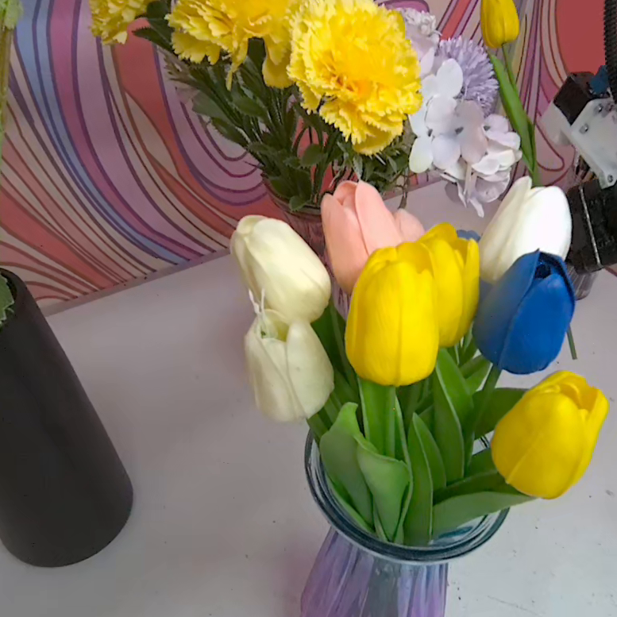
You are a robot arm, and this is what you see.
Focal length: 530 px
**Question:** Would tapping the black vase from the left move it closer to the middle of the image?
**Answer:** yes

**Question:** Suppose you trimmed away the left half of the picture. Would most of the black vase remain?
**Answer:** no

